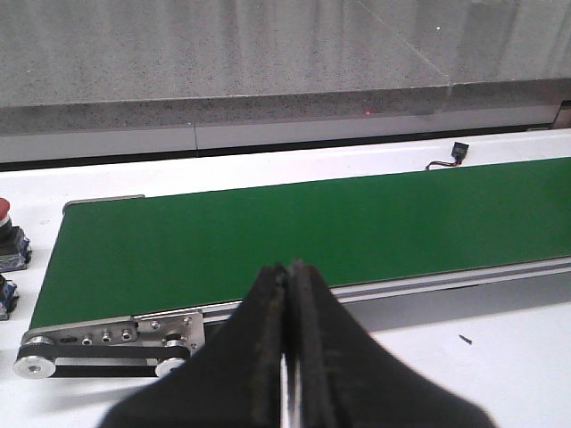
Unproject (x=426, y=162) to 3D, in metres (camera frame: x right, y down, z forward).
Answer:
(0.207, -0.046, 0.647)

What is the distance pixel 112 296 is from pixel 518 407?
345 mm

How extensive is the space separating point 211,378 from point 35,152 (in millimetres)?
632

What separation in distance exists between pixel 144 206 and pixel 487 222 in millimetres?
343

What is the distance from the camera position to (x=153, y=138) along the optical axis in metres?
0.618

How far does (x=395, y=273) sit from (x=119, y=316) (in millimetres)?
229

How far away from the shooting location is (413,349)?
404 millimetres

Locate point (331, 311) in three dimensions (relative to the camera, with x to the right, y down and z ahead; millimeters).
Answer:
(9, 24, 90)

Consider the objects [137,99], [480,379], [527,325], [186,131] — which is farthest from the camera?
[186,131]

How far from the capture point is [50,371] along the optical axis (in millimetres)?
319

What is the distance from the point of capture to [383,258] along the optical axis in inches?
15.55

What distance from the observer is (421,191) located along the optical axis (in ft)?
1.555

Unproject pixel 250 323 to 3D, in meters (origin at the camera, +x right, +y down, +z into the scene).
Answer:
(-0.007, 0.025, 0.084)

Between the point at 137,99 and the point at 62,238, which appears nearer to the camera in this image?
the point at 62,238

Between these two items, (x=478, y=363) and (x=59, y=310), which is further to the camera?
(x=478, y=363)

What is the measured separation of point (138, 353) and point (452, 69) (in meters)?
0.600

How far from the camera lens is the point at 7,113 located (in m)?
0.549

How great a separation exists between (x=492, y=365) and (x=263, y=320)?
383 millimetres

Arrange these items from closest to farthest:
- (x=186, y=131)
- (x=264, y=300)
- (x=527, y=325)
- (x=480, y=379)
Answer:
(x=264, y=300) → (x=480, y=379) → (x=527, y=325) → (x=186, y=131)

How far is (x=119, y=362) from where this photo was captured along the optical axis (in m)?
0.343

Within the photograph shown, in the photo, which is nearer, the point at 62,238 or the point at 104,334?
the point at 104,334

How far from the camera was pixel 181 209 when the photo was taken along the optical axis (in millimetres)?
441

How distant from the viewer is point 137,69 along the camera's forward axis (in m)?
0.644
